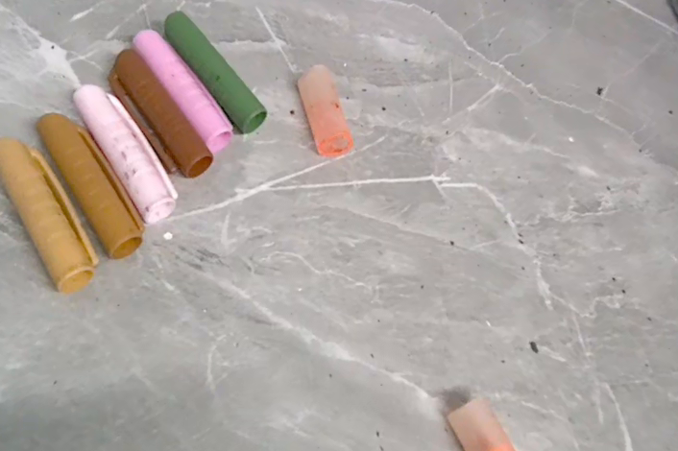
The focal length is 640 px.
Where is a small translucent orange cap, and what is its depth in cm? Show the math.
Position in the image: (324, 108)
Opposite edges: (310, 68), (338, 158)
Apparent size = √((338 - 310)² + (158 - 68)²) = 94 px
Real size ≈ 4.0 cm
Distance = focal length × real size / apparent size = 640 × 4.0 / 94 = 27.2 cm
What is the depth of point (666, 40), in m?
0.40
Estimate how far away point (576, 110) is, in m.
0.34
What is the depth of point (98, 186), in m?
0.23
